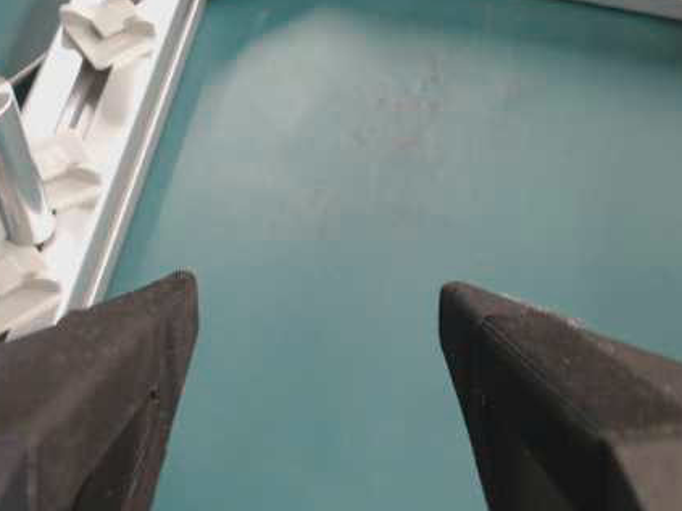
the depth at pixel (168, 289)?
14.8 cm
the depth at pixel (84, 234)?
24.8 cm
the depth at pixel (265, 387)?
26.5 cm
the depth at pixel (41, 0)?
32.3 cm
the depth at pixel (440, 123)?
31.1 cm
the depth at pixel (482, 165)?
30.5 cm
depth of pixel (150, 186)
29.2 cm
